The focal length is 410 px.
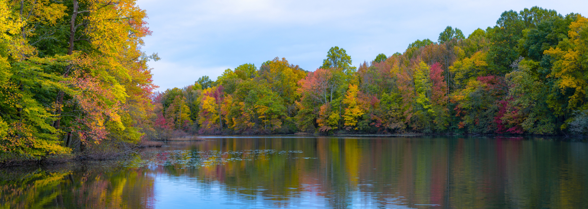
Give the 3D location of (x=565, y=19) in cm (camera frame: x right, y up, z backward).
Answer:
(3059, 957, -4631)

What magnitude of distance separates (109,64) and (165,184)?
10295 millimetres

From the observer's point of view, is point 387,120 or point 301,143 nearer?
point 301,143

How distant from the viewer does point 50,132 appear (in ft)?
64.1

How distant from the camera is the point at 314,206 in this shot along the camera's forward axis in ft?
34.3

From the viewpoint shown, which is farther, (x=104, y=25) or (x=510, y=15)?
(x=510, y=15)

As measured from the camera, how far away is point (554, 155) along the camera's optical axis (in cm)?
2353

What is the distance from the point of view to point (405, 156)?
2431 centimetres

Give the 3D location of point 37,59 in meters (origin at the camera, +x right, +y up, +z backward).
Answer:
(-10.84, 1.89, -17.38)

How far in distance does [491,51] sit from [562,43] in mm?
15858

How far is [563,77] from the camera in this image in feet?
141

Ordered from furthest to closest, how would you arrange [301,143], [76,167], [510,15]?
[510,15] > [301,143] > [76,167]

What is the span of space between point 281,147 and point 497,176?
845 inches

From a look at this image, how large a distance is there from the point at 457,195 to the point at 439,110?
185 feet

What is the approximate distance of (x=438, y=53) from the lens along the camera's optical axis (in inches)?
2940

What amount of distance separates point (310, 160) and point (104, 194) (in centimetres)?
1227

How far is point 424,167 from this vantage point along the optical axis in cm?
1850

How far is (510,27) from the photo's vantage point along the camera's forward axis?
189 ft

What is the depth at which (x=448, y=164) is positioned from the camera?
19719 millimetres

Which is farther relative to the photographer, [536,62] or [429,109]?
[429,109]

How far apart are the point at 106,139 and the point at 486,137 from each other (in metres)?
44.0

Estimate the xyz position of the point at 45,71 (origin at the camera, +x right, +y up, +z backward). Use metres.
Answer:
(-11.44, 1.50, -18.92)

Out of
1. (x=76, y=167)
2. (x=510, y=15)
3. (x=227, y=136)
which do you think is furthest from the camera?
(x=227, y=136)
